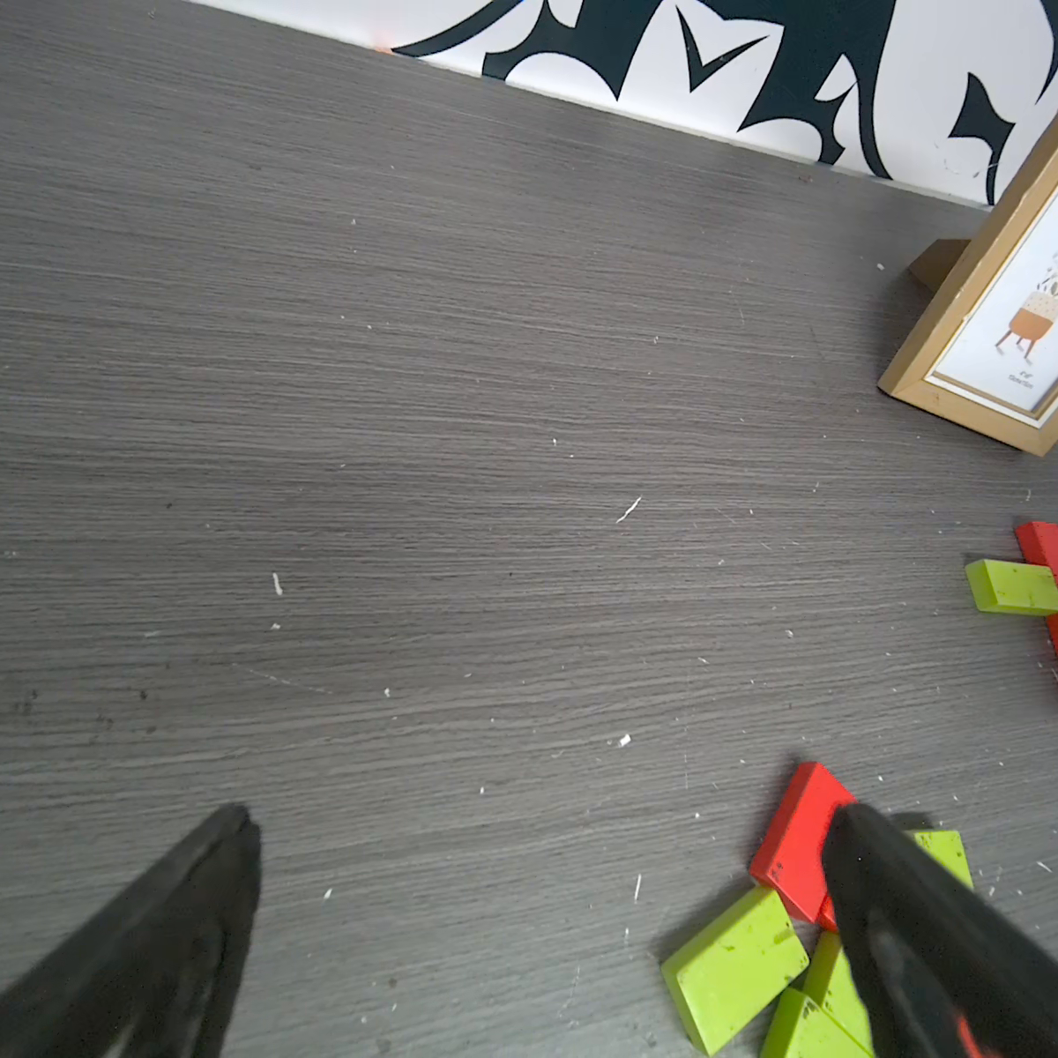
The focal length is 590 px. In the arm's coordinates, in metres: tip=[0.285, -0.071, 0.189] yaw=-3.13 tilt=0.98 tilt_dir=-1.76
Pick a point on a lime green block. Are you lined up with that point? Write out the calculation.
Lime green block: pixel (742, 960)
Going straight down, the gripper lands at: (410, 839)
Offset right in the picture ≈ 0.142 m
Offset up in the picture ≈ -0.043 m
Picture right, in the arm's axes = (cos(yaw), sin(yaw)) = (cos(-3.13), sin(-3.13)) = (-1.000, -0.012)
Picture up, in the arm's axes = (-sin(yaw), cos(yaw)) = (0.012, -1.000)
Move = offset right × picture right + offset up × picture up = 0.142 × (-1.000, -0.012) + (-0.043) × (0.012, -1.000) = (-0.143, 0.041) m
New position = tip + move = (0.285, -0.071) + (-0.143, 0.041) = (0.142, -0.030) m
Distance to move = √((-0.143)² + 0.041²) = 0.149 m
Lined up (within 0.02 m)? 0.149 ≥ 0.02, so no
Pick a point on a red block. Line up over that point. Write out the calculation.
Red block: pixel (790, 853)
Going straight down, the gripper lands at: (410, 839)
Offset right in the picture ≈ 0.173 m
Offset up in the picture ≈ -0.006 m
Picture right, in the arm's axes = (cos(yaw), sin(yaw)) = (cos(-3.13), sin(-3.13)) = (-1.000, -0.012)
Picture up, in the arm's axes = (-sin(yaw), cos(yaw)) = (0.012, -1.000)
Move = offset right × picture right + offset up × picture up = 0.173 × (-1.000, -0.012) + (-0.006) × (0.012, -1.000) = (-0.173, 0.004) m
New position = tip + move = (0.285, -0.071) + (-0.173, 0.004) = (0.112, -0.067) m
Distance to move = √((-0.173)² + 0.004²) = 0.173 m
Lined up before the move (within 0.02 m)? 0.173 ≥ 0.02, so no
